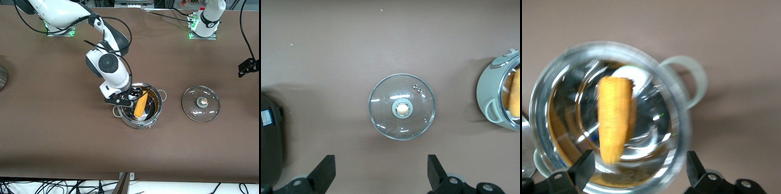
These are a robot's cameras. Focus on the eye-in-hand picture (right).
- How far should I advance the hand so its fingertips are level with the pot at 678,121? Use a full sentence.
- In the pointing direction, the distance still to close between the jaws and the pot at 678,121 is 5.2 cm.
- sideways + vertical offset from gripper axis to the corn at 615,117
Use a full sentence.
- Lining the jaws up with the corn at 615,117 requires a translation of 4.5 cm left and 2.0 cm up.
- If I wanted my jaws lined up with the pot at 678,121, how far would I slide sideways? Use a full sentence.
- To be in line with the pot at 678,121, the fingertips should slide 4.6 cm right.
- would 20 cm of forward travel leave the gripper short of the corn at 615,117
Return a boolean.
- false
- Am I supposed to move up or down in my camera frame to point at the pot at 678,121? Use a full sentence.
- The gripper, to aim squarely at the pot at 678,121, must move in the image up.
